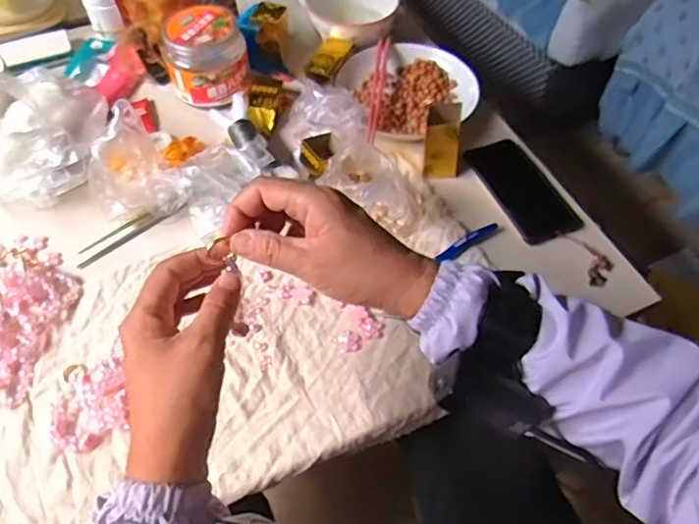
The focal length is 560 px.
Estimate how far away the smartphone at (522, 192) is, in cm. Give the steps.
Edge pixels: (487, 145), (557, 236)
Actual span across the line of sight ≈ 14.6 cm
Span in the image = √((557 − 487)² + (236 − 145)²) = 115 px
Distance from the camera = focal length × actual span / span in the image = 560 × 14.6 / 115 = 71.1 cm
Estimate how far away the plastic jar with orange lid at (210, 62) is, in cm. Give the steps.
Edge pixels: (205, 4), (205, 108)
Actual span across the line of sight ≈ 14.1 cm
Span in the image = 108 − 4 = 104 px
Distance from the camera = focal length × actual span / span in the image = 560 × 14.1 / 104 = 75.9 cm
